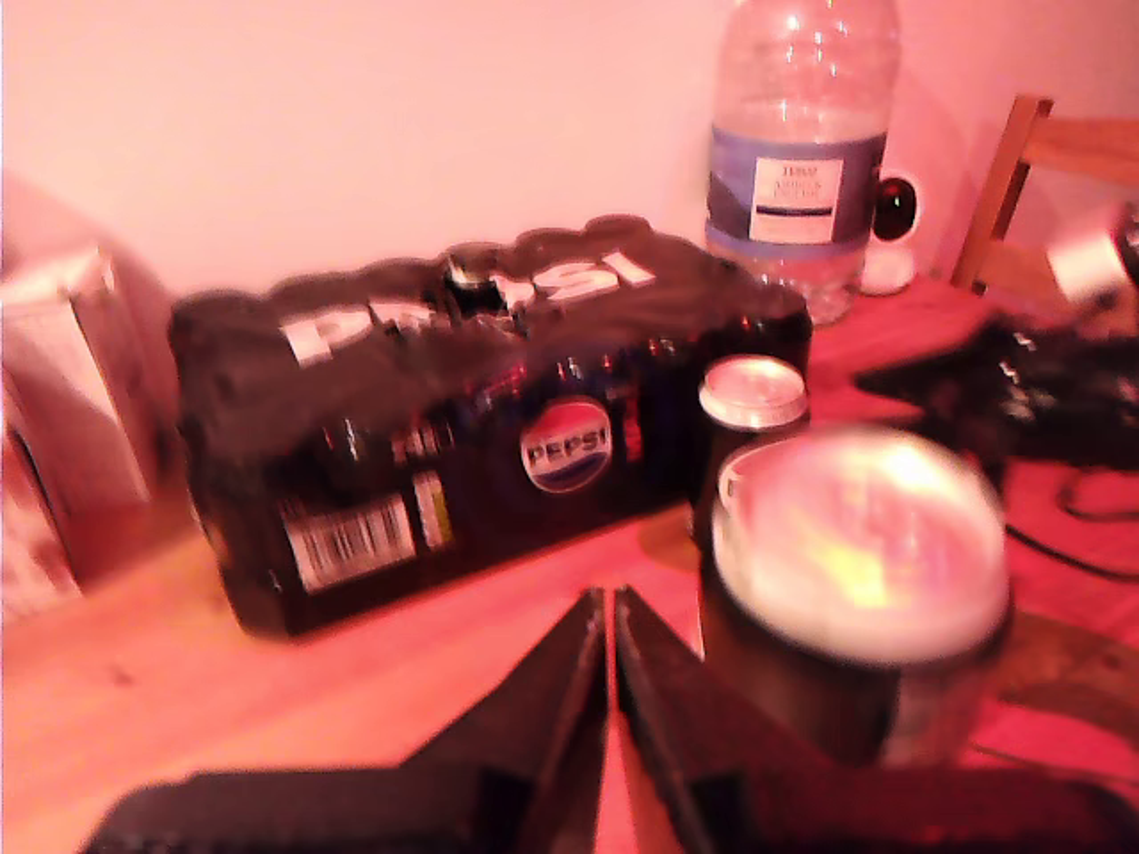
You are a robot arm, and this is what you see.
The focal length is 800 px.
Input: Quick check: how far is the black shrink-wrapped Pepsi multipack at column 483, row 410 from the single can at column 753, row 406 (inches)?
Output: 5.8 in.
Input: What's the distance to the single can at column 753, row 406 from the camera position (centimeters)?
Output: 43.5 cm.
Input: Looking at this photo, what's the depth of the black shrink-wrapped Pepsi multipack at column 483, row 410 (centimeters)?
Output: 44.4 cm.
